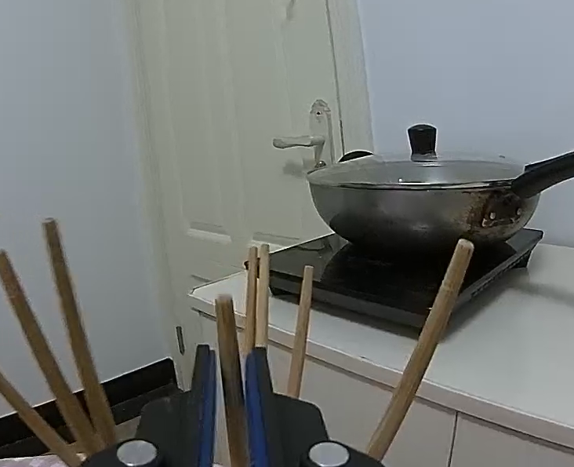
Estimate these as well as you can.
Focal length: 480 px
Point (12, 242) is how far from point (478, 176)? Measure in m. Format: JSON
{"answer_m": 1.37}
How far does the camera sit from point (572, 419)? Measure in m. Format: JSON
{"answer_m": 0.29}
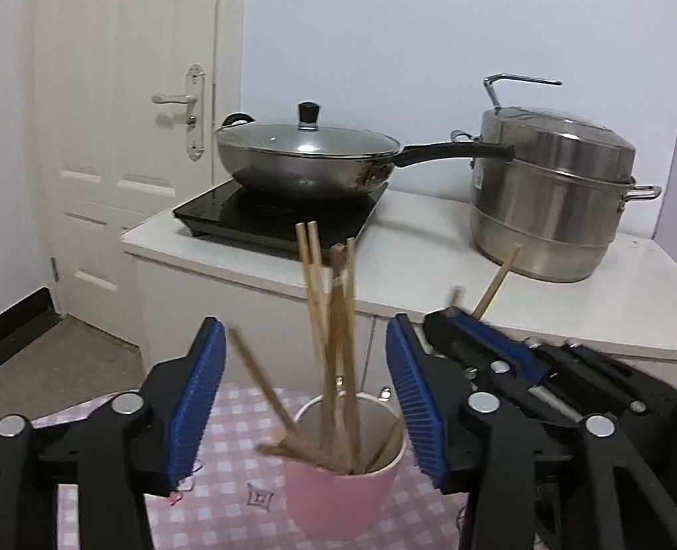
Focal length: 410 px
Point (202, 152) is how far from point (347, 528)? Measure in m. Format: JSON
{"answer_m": 0.95}
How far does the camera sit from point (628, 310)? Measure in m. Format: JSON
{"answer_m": 0.51}
